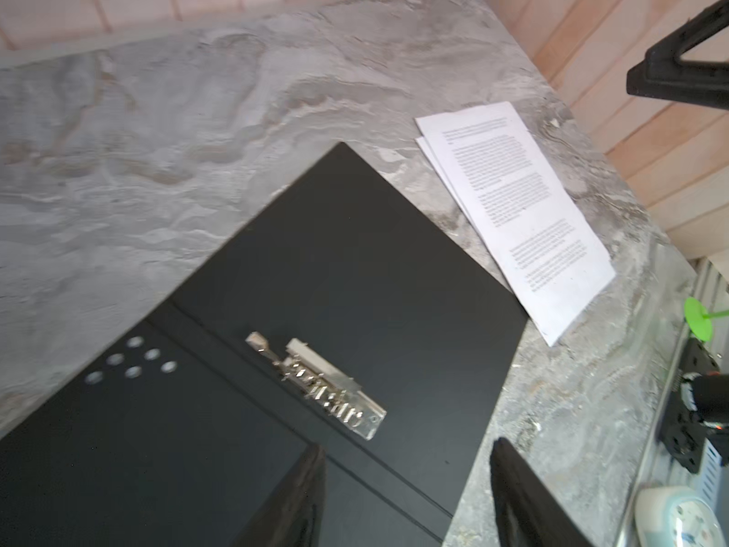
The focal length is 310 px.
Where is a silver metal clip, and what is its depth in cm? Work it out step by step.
Position in the image: (326, 386)
Edges: (254, 332), (378, 425)
Size in the image = √((378 − 254)² + (425 − 332)²) = 155 px
Physical size ≈ 13.5 cm
Depth = focal length × physical size ÷ size in the image = 310 × 13.5 ÷ 155 = 27.0 cm
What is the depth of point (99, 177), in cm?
25.8
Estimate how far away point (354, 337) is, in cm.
29.8
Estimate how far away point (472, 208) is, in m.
0.412
